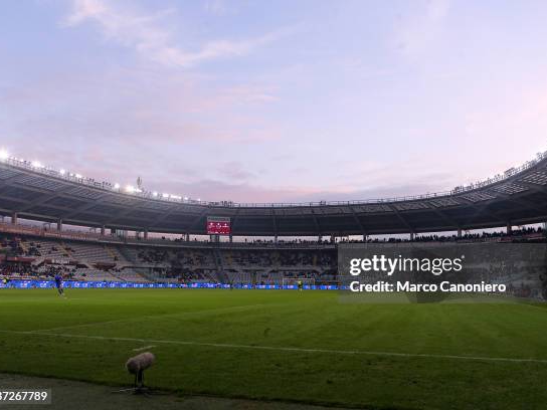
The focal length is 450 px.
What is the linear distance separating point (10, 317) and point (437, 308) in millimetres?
24575

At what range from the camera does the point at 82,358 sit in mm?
11049

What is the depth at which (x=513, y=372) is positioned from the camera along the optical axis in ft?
31.6

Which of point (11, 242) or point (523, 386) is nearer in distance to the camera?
point (523, 386)

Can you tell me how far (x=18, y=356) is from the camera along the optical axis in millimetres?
11325

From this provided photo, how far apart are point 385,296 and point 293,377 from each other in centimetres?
3868

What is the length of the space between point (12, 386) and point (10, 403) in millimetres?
1172

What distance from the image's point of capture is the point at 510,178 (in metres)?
61.2

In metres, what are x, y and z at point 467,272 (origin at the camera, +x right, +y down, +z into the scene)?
(28.87, 10.12, 66.87)

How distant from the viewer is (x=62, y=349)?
12.2 m

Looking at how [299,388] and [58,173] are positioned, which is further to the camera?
[58,173]

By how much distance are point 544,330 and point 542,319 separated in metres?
6.16

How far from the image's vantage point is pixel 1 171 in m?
68.1

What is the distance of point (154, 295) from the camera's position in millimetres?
46600

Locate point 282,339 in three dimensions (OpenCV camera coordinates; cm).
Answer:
(28, 427, 1437)

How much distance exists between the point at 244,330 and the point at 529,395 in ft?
34.3

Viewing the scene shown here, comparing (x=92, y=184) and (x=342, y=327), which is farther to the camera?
(x=92, y=184)

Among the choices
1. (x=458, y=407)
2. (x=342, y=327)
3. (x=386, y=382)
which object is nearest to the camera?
(x=458, y=407)

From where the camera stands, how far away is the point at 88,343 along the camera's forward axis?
13.2 metres

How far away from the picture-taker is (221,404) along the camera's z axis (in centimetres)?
756

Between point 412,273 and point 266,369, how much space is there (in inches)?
2685

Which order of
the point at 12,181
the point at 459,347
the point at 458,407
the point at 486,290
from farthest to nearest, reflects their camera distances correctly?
1. the point at 12,181
2. the point at 486,290
3. the point at 459,347
4. the point at 458,407

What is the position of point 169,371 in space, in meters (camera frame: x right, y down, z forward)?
(-2.22, 3.56, 9.73)
